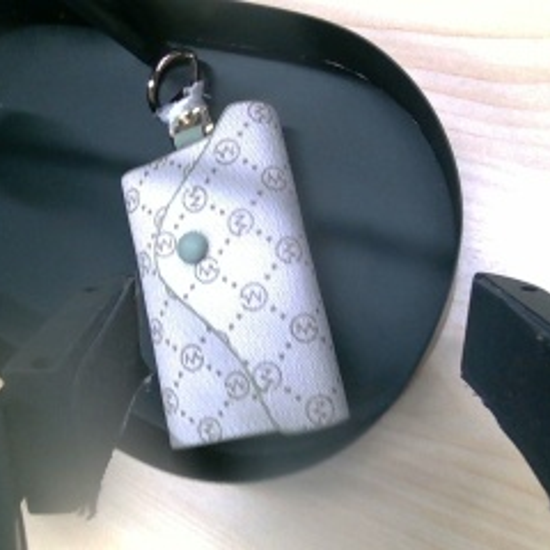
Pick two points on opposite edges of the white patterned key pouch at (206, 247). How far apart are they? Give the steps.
Real size ≈ 5.7 cm
Edge pixels: (138, 261), (302, 228)
Apparent size = √((302 - 138)² + (261 - 228)²) = 167 px
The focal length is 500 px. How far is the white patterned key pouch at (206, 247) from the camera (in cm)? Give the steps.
Distance = focal length × real size / apparent size = 500 × 5.7 / 167 = 17.1 cm
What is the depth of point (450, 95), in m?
0.166
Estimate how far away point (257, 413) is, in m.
0.152
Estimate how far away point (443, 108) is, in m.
0.166
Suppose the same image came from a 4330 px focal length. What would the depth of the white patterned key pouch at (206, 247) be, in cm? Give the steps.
Distance = focal length × real size / apparent size = 4330 × 5.7 / 167 = 147.8 cm
